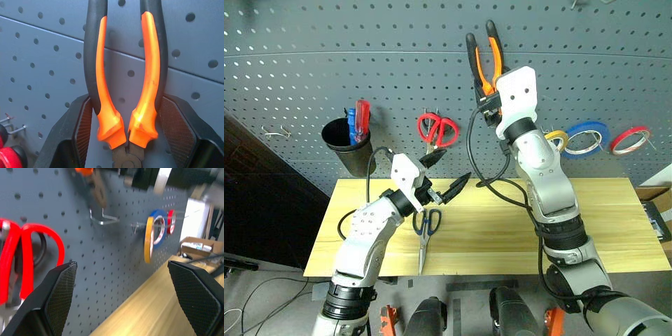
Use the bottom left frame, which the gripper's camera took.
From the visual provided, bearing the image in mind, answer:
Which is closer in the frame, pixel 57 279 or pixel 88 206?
pixel 57 279

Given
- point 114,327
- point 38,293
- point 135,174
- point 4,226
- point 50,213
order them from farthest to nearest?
point 114,327 > point 50,213 > point 135,174 > point 4,226 > point 38,293

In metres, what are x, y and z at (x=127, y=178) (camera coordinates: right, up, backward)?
(0.018, 0.083, -0.153)

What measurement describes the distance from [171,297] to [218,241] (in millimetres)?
880

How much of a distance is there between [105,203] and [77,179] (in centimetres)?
5.0

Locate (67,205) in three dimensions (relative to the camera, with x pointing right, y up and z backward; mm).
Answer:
(-59, 63, -181)

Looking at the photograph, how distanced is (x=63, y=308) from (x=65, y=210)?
0.464 ft

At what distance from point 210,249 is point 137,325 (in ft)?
2.802

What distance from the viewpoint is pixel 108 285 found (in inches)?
12.10

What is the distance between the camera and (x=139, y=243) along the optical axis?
1.186 ft

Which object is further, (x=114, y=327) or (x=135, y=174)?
(x=114, y=327)

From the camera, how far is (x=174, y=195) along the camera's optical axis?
44.9 centimetres

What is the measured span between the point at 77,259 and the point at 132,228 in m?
0.154

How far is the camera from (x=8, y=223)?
122 millimetres

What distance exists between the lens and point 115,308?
0.361m

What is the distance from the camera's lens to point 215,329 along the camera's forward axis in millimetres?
62

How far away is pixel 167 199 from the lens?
0.416 meters

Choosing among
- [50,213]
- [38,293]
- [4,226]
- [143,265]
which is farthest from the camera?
[143,265]

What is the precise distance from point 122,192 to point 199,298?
0.773 ft

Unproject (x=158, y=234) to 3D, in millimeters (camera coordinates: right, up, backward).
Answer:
(138, 55, -410)

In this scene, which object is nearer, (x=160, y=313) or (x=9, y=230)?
(x=9, y=230)

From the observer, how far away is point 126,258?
1.097 ft

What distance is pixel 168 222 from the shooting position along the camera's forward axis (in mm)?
424
